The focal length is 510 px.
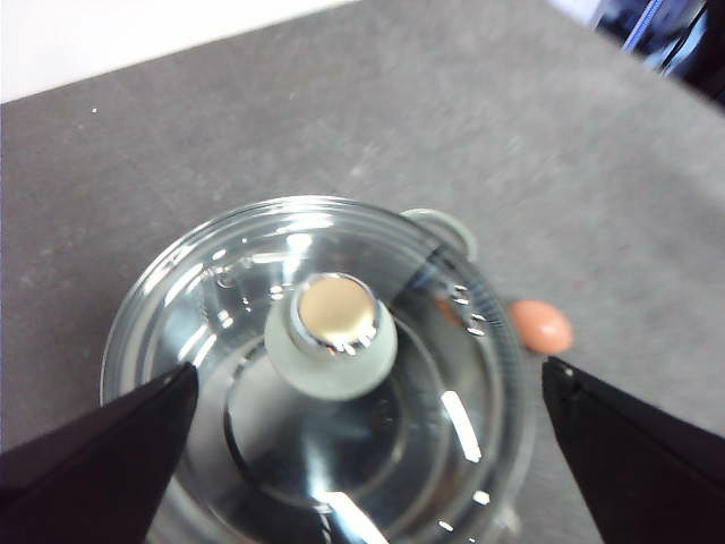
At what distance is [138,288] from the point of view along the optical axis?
0.31 m

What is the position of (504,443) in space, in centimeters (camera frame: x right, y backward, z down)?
(7.7, -29.7, 9.9)

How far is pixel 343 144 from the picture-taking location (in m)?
0.60

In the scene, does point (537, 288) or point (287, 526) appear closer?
point (287, 526)

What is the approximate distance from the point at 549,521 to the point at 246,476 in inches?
9.34

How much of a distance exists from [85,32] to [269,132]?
0.22m

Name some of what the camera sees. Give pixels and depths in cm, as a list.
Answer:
- egg (539,325): 47.2 cm
- pale green knob (333,336): 25.3 cm
- lid (312,364): 26.1 cm

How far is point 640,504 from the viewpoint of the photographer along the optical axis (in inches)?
3.73

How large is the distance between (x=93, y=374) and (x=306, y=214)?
8.56 inches

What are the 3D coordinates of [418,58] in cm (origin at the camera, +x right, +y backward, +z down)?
(6.6, -71.9, -29.8)

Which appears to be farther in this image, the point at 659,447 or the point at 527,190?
the point at 527,190

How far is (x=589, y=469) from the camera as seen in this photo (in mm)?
111

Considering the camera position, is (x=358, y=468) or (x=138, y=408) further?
(x=358, y=468)

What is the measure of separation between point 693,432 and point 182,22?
0.70 m

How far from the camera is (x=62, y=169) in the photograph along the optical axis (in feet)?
1.71

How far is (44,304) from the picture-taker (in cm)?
43.9

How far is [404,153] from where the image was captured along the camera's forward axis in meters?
0.61

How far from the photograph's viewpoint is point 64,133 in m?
0.55
